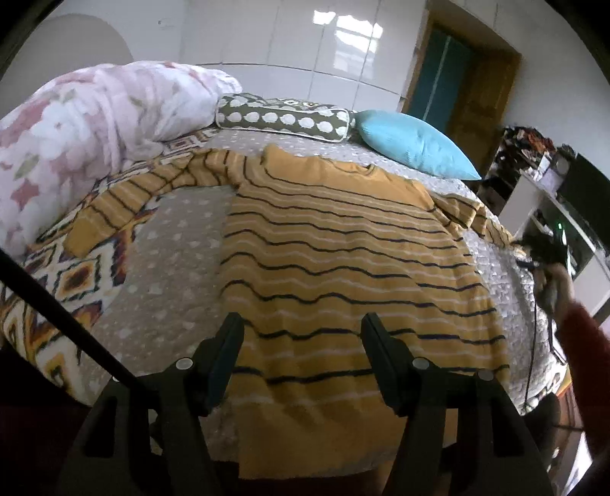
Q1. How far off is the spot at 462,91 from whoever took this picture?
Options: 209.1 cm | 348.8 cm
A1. 209.1 cm

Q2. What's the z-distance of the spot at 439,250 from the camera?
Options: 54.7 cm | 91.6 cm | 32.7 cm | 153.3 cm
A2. 32.7 cm

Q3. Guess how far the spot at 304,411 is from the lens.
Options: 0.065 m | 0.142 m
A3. 0.142 m

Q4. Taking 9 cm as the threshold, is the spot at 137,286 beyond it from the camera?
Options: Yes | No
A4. Yes

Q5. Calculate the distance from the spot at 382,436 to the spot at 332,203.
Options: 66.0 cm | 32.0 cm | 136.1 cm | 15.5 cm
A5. 32.0 cm

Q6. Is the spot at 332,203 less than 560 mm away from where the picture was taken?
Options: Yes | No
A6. Yes

